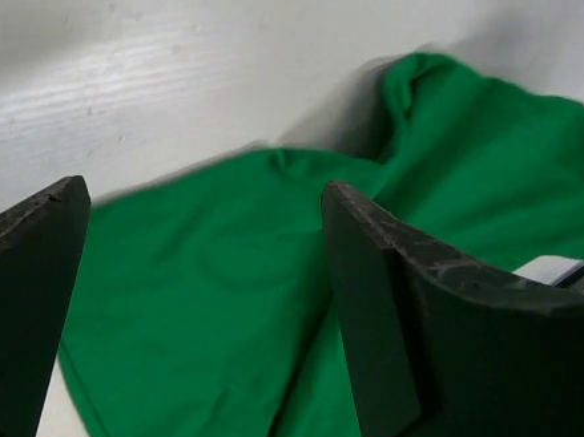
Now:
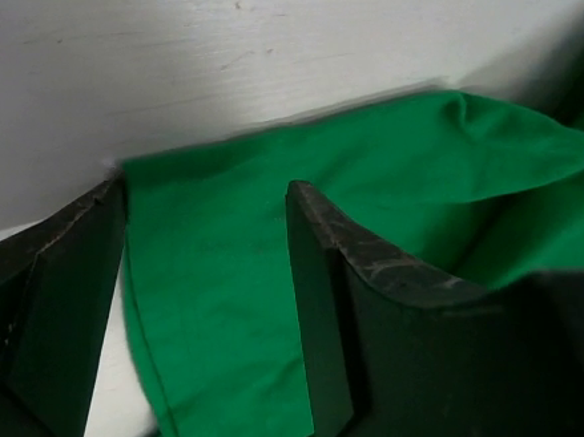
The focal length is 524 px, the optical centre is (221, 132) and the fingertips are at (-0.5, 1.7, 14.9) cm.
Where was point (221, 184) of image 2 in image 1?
[107, 237]
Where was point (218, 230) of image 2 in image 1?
[116, 275]
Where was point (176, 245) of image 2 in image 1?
[84, 289]
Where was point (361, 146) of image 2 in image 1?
[212, 197]
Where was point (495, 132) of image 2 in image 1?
[308, 171]
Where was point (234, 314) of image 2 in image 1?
[152, 350]
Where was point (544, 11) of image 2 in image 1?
[324, 84]
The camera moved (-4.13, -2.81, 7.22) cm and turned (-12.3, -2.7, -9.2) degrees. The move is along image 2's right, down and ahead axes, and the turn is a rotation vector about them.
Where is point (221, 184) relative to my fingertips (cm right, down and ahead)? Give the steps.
Same point in image 1: (107, 237)
Lens distortion: small
Without the rotation = (107, 237) rotated by (12.3, 2.7, 9.2) degrees = (128, 106)
Shift in x = 128 - 221 = -93 px
Pixels from centre = 128 - 221 = -93 px
Depth = (focal length * move right - pixels from centre * move ahead) / shift = (524 * (-4.13) - (-93) * 7.22) / (-93) = (-2164.12 - (-671.46)) / (-93) = -1492.66 / (-93) = 16.1 cm
Right of the camera = (x - centre x) * depth / focal length = (221 - 221) * 16.1 / 524 = 0.0 cm
Down from the camera = (y - centre y) * depth / focal length = (184 - 132) * 16.1 / 524 = 1.6 cm
From the fingertips = (right, down, depth) - fingertips = (0.0, 1.6, 16.1) - (-0.5, 1.7, 14.9) = (0.5, -0.1, 1.2) cm
If I closed now, would that point be between the fingertips? maybe
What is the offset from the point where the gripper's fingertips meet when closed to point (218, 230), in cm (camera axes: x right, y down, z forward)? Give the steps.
Same point in image 1: (116, 275)
Lens distortion: small
Without the rotation = (116, 275) rotated by (12.3, 2.7, 9.2) degrees = (132, 143)
Shift in y = 143 - 230 = -87 px
Pixels from centre = 143 - 132 = 11 px
Depth = (focal length * move down - pixels from centre * move ahead) / shift = (524 * (-2.81) - 11 * 7.22) / (-87) = (-1472.44 - 79.42) / (-87) = -1551.86 / (-87) = 17.8 cm
Right of the camera = (x - centre x) * depth / focal length = (218 - 221) * 17.8 / 524 = -0.1 cm
Down from the camera = (y - centre y) * depth / focal length = (230 - 132) * 17.8 / 524 = 3.3 cm
From the fingertips = (right, down, depth) - fingertips = (-0.1, 3.3, 17.8) - (-0.5, 1.7, 14.9) = (0.4, 1.6, 2.9) cm
If I closed now, would that point be between the fingertips? no
